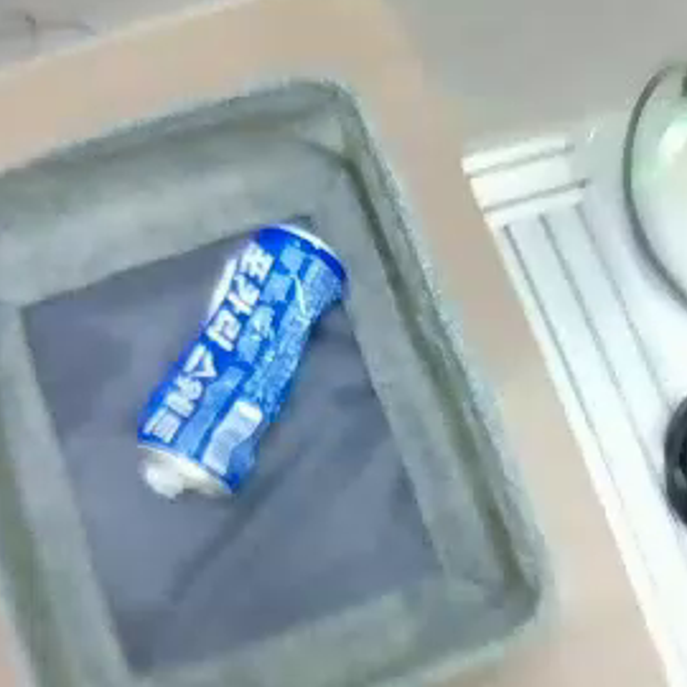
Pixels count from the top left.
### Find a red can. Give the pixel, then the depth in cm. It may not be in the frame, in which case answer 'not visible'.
not visible

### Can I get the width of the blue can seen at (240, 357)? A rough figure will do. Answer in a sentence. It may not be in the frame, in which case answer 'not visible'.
My estimate is 5cm.

